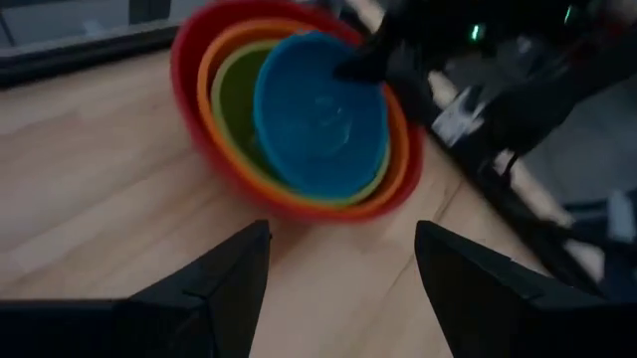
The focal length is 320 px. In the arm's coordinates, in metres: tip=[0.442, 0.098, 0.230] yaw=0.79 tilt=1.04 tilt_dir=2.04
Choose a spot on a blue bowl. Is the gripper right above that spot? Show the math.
Blue bowl: pixel (319, 117)
Where the gripper would land: (206, 337)
Error right in the image ≈ 0.055 m
Error up in the image ≈ 0.201 m
Image right, in the arm's axes = (cos(yaw), sin(yaw)) = (cos(0.79), sin(0.79)) = (0.704, 0.710)
Image up, in the arm's axes = (-sin(yaw), cos(yaw)) = (-0.710, 0.704)
Move = error right × image right + error up × image up = 0.055 × (0.704, 0.710) + 0.201 × (-0.710, 0.704) = (-0.104, 0.181) m
Target = tip + move = (0.442, 0.098) + (-0.104, 0.181) = (0.338, 0.279) m
Distance to move = √((-0.104)² + 0.181²) = 0.209 m
Lined up (within 0.02 m)? 0.209 ≥ 0.02, so no
